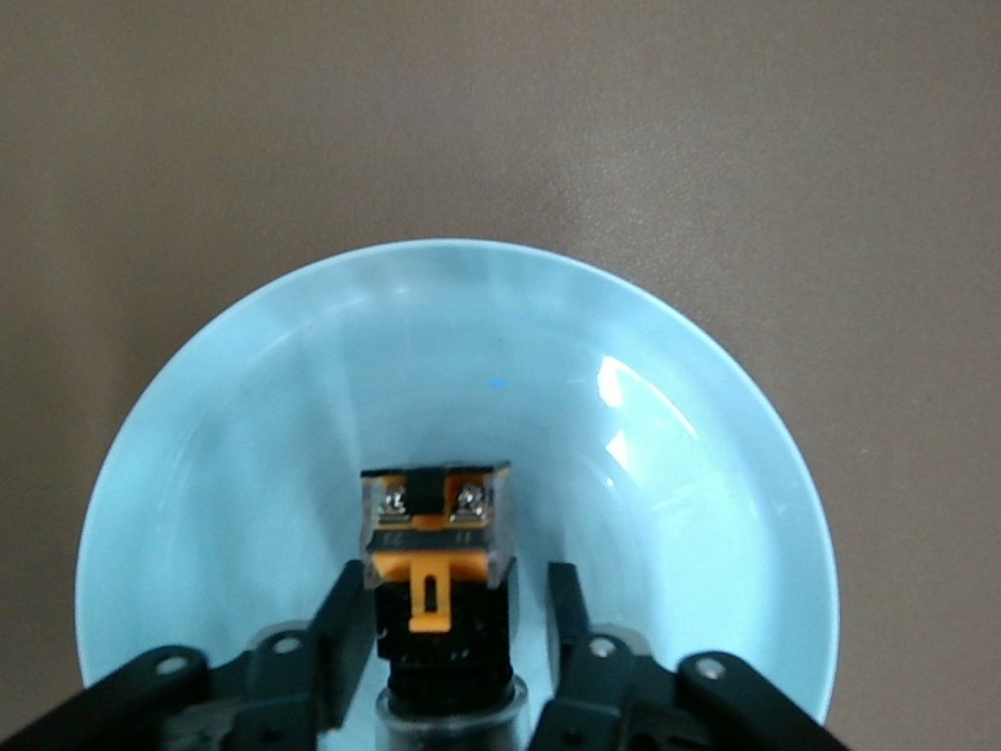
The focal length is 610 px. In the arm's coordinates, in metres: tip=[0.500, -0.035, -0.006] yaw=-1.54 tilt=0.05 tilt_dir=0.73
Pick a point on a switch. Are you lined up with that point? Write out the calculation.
Switch: at (437, 540)
Where the gripper would land: (464, 598)
Offset right in the image ≈ -0.002 m
Offset up in the image ≈ 0.029 m
Image right, in the arm's axes = (cos(yaw), sin(yaw)) = (cos(-1.54), sin(-1.54)) = (0.031, -1.000)
Image up, in the arm's axes = (-sin(yaw), cos(yaw)) = (1.000, 0.031)
Move = offset right × image right + offset up × image up = -0.002 × (0.031, -1.000) + 0.029 × (1.000, 0.031) = (0.029, 0.003) m
New position = tip + move = (0.500, -0.035) + (0.029, 0.003) = (0.529, -0.032) m
Length of the move = √(0.029² + 0.003²) = 0.029 m
Lined up (within 0.02 m)? 0.029 ≥ 0.02, so no
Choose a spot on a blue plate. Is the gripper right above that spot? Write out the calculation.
Blue plate: at (626, 393)
Where the gripper would land: (464, 598)
Offset right in the image ≈ 0.042 m
Offset up in the image ≈ 0.056 m
Image right, in the arm's axes = (cos(yaw), sin(yaw)) = (cos(-1.54), sin(-1.54)) = (0.031, -1.000)
Image up, in the arm's axes = (-sin(yaw), cos(yaw)) = (1.000, 0.031)
Move = offset right × image right + offset up × image up = 0.042 × (0.031, -1.000) + 0.056 × (1.000, 0.031) = (0.057, -0.040) m
New position = tip + move = (0.500, -0.035) + (0.057, -0.040) = (0.557, -0.075) m
Length of the move = √(0.057² + (-0.040)²) = 0.070 m
Lined up (within 0.02 m)? 0.070 ≥ 0.02, so no
